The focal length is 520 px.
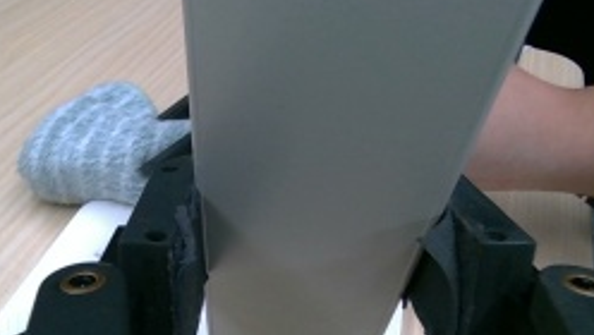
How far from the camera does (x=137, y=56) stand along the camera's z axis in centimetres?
40.2

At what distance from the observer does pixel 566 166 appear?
25.3 centimetres

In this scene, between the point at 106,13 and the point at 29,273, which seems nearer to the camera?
the point at 29,273

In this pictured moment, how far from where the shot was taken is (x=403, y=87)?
0.228 ft

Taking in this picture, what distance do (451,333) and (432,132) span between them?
0.03 meters

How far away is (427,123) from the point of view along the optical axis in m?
0.07

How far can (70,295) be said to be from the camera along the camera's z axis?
65 millimetres

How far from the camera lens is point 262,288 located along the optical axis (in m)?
0.11

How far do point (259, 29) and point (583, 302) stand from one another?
0.05 meters

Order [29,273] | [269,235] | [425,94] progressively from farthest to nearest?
[29,273]
[269,235]
[425,94]

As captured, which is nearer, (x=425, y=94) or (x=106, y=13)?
(x=425, y=94)

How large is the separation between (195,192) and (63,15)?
41.9cm

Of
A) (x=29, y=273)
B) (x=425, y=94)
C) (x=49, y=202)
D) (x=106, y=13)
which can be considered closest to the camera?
(x=425, y=94)

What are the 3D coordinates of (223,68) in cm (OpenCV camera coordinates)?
(-1.0, -1.4, 7.0)

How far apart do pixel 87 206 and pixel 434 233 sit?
240 millimetres

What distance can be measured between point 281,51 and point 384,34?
1.3cm

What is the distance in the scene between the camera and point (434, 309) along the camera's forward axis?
0.09 metres

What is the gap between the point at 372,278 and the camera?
96mm

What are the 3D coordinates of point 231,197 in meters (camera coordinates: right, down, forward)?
(-0.011, 0.005, 0.087)

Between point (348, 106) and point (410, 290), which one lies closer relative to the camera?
point (348, 106)

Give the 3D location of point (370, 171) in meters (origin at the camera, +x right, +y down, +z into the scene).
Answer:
(0.011, 0.001, 0.080)

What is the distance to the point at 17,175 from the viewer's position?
0.29m

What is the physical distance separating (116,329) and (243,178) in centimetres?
3.2
